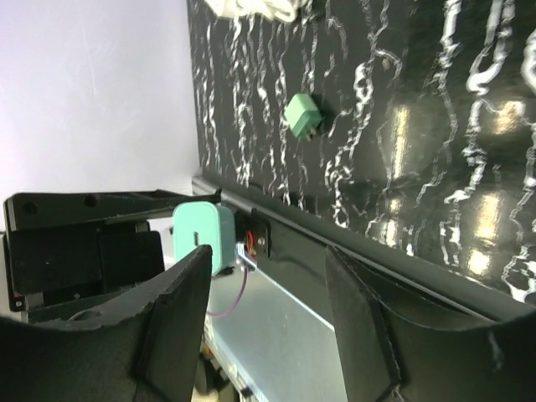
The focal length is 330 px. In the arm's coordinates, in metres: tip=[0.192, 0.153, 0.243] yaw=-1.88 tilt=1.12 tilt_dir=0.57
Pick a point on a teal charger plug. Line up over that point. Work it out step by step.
Teal charger plug: at (202, 222)
Where the gripper would land: (506, 186)
Offset right in the picture ≈ -0.055 m
Offset up in the picture ≈ -0.001 m
Picture right, in the arm's axes = (cos(yaw), sin(yaw)) = (cos(-1.88), sin(-1.88)) = (-0.304, -0.953)
Picture up, in the arm's axes = (-sin(yaw), cos(yaw)) = (0.953, -0.304)
Move = offset right × picture right + offset up × picture up = -0.055 × (-0.304, -0.953) + (-0.001) × (0.953, -0.304) = (0.016, 0.053) m
Target = tip + move = (0.192, 0.153) + (0.016, 0.053) = (0.208, 0.206) m
Length of the move = √(0.016² + 0.053²) = 0.055 m
Lined up before the move (within 0.02 m)? 0.055 ≥ 0.02, so no
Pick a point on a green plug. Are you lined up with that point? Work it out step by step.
Green plug: at (302, 115)
Where the gripper would land: (506, 186)
Offset right in the picture ≈ -0.234 m
Offset up in the picture ≈ 0.059 m
Picture right, in the arm's axes = (cos(yaw), sin(yaw)) = (cos(-1.88), sin(-1.88)) = (-0.304, -0.953)
Picture up, in the arm's axes = (-sin(yaw), cos(yaw)) = (0.953, -0.304)
Move = offset right × picture right + offset up × picture up = -0.234 × (-0.304, -0.953) + 0.059 × (0.953, -0.304) = (0.127, 0.205) m
Target = tip + move = (0.192, 0.153) + (0.127, 0.205) = (0.319, 0.358) m
Length of the move = √(0.127² + 0.205²) = 0.241 m
Lined up (within 0.02 m)? 0.241 ≥ 0.02, so no
